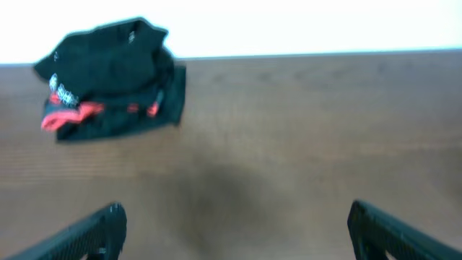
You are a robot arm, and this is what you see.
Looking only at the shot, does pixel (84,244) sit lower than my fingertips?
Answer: yes
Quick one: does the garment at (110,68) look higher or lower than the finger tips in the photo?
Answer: higher
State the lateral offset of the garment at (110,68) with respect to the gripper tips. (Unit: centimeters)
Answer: left: 19.7 centimeters
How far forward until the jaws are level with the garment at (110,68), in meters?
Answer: ~0.309 meters
